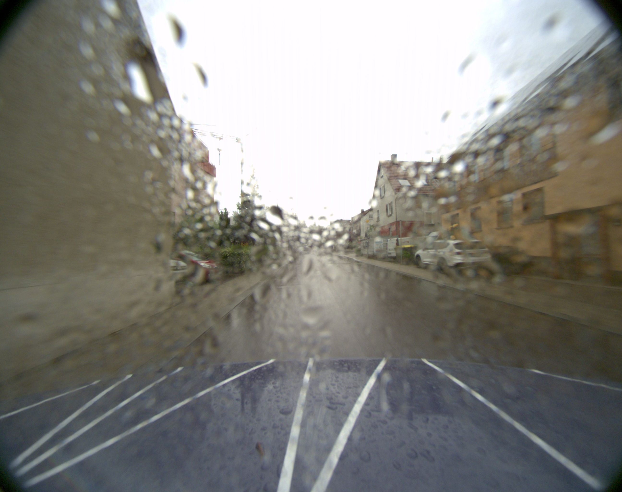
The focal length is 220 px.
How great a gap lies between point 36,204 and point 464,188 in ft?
55.5

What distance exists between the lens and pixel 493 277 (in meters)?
9.65

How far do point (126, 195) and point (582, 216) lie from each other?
42.0 ft

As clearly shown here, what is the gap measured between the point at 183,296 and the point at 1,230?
5246 millimetres

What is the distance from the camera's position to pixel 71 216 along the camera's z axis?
3325 mm

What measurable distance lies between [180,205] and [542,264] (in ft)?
71.2

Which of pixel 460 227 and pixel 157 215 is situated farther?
pixel 460 227

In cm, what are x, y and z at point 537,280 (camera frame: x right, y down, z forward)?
(883, 127, 858)

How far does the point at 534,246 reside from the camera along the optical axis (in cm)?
905

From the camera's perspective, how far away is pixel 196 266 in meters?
9.47

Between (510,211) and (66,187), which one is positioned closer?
(66,187)

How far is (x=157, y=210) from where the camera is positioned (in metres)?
5.18

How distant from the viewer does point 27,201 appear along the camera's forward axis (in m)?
2.81

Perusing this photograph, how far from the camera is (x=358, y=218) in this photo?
2321 inches

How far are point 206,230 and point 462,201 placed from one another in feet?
55.2

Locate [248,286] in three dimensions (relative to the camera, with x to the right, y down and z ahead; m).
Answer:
(-2.68, 1.61, 9.25)

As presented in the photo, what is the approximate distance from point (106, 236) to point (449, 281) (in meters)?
11.2

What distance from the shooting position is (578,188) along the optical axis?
7.45 meters

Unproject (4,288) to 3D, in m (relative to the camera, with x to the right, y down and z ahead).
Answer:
(-3.66, 0.48, 2.59)

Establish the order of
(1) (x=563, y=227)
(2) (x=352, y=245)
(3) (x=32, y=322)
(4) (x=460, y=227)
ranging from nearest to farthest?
(3) (x=32, y=322) < (1) (x=563, y=227) < (4) (x=460, y=227) < (2) (x=352, y=245)

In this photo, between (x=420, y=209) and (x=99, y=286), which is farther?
(x=420, y=209)

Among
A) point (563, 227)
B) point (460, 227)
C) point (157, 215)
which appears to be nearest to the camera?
point (157, 215)

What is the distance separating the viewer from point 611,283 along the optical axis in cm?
663
